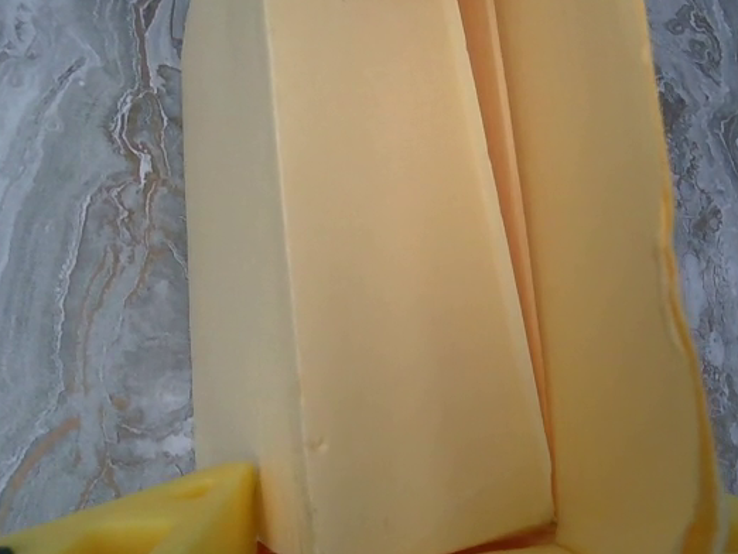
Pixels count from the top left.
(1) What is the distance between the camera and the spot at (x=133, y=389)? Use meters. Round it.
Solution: I'd estimate 0.16 meters.
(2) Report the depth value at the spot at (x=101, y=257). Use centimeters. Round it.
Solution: Roughly 16 centimeters from the viewpoint.
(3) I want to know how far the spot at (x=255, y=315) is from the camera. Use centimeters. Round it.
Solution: The spot at (x=255, y=315) sits about 10 centimeters away.
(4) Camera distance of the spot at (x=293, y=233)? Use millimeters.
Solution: That's 82 millimeters.
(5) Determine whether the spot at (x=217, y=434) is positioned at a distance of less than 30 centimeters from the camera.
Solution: Yes
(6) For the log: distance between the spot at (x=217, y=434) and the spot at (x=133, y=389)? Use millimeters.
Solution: About 40 millimeters apart.
